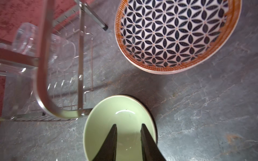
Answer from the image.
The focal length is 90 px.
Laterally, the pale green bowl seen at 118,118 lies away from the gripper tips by 1.6 cm to the left.
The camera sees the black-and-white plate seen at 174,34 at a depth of 18.4 cm.
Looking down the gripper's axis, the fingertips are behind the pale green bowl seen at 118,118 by 6.8 cm.
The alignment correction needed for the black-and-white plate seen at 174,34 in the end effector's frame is 9.8 cm to the right and 7.8 cm up.
